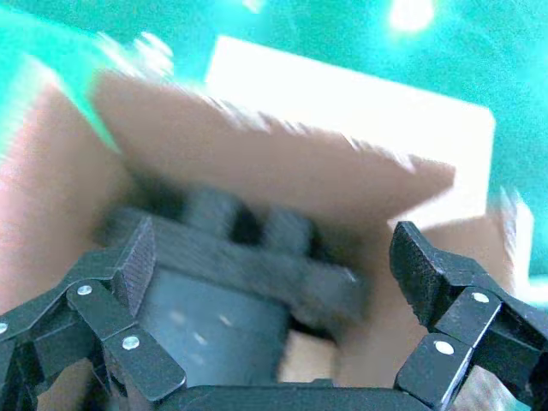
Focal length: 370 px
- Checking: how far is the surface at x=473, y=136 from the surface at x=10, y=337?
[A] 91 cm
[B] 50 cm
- B
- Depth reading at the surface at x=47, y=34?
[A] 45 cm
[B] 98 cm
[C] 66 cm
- A
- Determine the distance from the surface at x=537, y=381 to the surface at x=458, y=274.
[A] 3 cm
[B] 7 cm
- A
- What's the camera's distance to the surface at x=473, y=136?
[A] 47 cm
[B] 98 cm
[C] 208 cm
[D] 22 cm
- A
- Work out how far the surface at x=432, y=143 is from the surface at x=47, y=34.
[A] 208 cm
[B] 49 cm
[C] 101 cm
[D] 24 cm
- B
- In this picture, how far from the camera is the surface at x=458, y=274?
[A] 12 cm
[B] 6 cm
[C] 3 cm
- A
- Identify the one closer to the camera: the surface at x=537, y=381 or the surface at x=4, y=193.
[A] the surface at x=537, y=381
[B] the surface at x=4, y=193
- A
